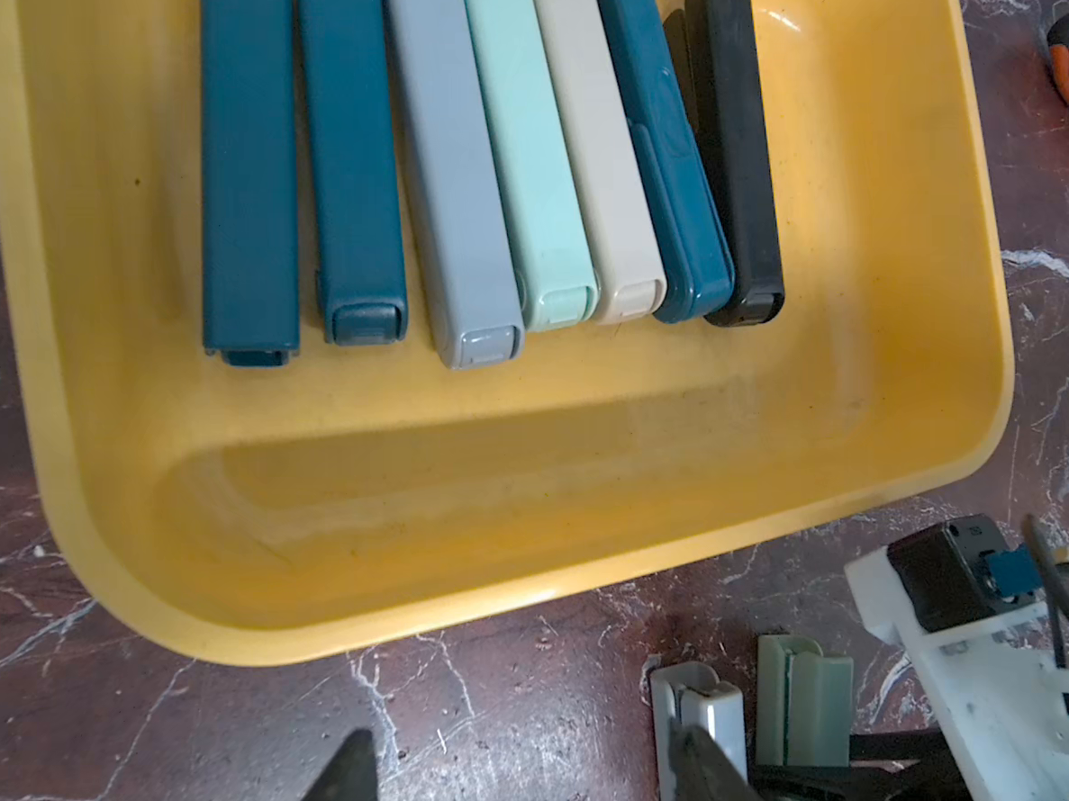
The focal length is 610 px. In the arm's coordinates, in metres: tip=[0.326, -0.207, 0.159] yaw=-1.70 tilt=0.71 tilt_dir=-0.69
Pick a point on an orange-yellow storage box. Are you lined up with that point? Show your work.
Orange-yellow storage box: pixel (319, 629)
Where the gripper would land if lowered vertically: (414, 646)
Gap right in the image ≈ -0.024 m
Gap up in the image ≈ 0.006 m
Image right, in the arm's axes = (cos(yaw), sin(yaw)) = (cos(-1.70), sin(-1.70)) = (-0.129, -0.992)
Image up, in the arm's axes = (-sin(yaw), cos(yaw)) = (0.992, -0.129)
Move = gap right · image right + gap up · image up = -0.024 · (-0.129, -0.992) + 0.006 · (0.992, -0.129) = (0.009, 0.023) m
Target = tip + move = (0.326, -0.207) + (0.009, 0.023) = (0.335, -0.184) m
Distance to move = √(0.009² + 0.023²) = 0.025 m
Lined up (within 0.02 m)? 0.025 ≥ 0.02, so no
